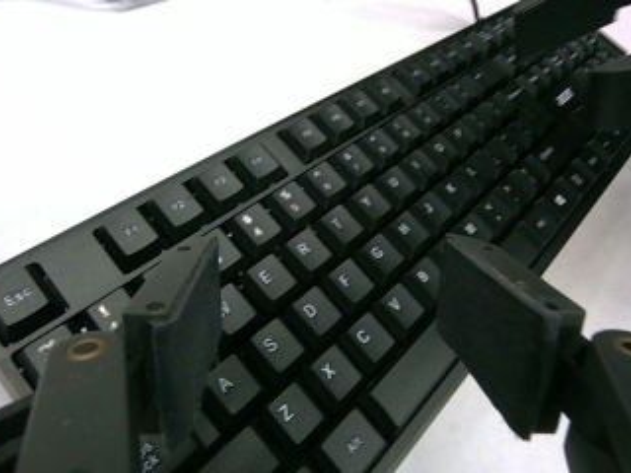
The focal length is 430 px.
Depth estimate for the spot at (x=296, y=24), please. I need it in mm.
261 mm
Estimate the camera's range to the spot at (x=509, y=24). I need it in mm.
292 mm
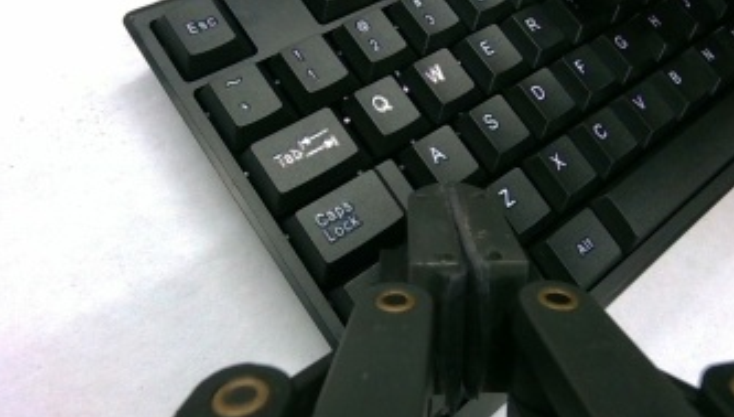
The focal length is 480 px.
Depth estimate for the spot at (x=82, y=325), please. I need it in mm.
114 mm
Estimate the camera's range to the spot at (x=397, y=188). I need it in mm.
116 mm
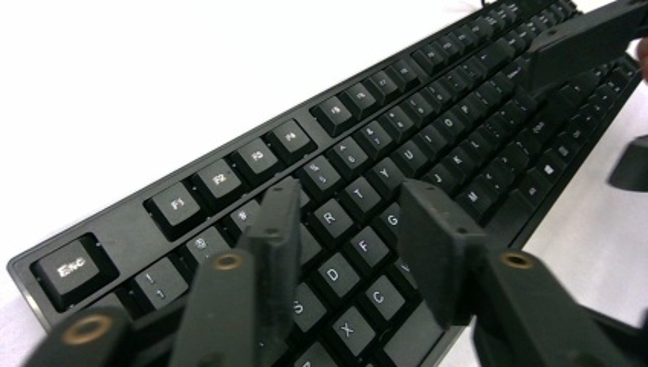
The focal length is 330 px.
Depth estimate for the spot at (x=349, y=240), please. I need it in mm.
141 mm
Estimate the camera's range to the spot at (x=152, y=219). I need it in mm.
125 mm
